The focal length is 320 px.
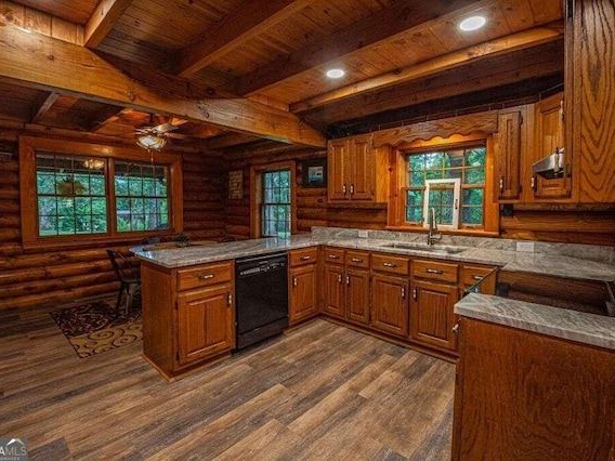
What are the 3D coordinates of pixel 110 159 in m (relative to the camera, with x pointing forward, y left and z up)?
(5.03, 3.07, 1.11)

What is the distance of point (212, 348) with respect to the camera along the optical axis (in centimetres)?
282

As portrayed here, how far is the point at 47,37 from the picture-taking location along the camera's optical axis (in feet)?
6.89

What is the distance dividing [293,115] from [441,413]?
11.0 ft

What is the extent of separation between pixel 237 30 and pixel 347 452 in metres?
2.63

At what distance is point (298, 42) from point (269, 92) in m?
1.03

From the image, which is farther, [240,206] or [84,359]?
[240,206]

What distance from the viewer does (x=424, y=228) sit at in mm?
3738

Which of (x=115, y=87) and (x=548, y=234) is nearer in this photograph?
(x=115, y=87)

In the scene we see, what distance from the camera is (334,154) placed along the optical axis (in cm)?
421

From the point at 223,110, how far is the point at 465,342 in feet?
9.33

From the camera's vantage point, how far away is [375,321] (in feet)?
11.3

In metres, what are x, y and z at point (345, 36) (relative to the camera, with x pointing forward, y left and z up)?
(2.29, -0.27, 1.38)

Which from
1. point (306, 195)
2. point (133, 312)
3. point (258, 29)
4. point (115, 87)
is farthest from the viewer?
point (306, 195)

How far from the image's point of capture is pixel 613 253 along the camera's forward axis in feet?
8.64

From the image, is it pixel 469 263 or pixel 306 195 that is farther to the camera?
pixel 306 195

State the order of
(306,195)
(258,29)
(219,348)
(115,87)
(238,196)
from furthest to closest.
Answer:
1. (238,196)
2. (306,195)
3. (219,348)
4. (115,87)
5. (258,29)

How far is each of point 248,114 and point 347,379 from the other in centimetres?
272

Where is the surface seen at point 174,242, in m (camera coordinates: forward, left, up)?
(4.39, 1.80, -0.17)

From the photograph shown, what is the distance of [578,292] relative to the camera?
5.71 ft

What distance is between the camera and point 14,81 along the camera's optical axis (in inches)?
81.8

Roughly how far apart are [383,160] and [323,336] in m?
2.15

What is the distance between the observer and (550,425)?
1.24m
